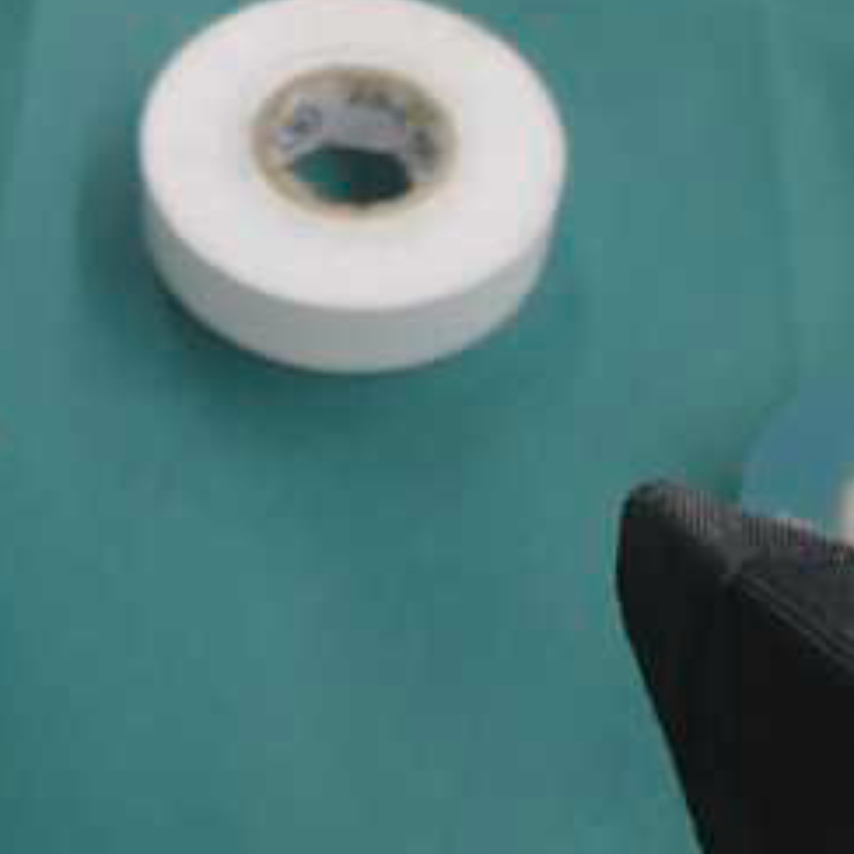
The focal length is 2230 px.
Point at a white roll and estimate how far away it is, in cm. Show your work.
Location: (302, 278)
Edges: (145, 182), (561, 182)
Span in the image = 561 - 145 = 416 px
Actual span ≈ 7.3 cm
Depth = focal length × actual span / span in the image = 2230 × 7.3 / 416 = 39.1 cm
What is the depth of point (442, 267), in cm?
38.4
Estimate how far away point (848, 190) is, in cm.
41.9
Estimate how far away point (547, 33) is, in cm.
44.1
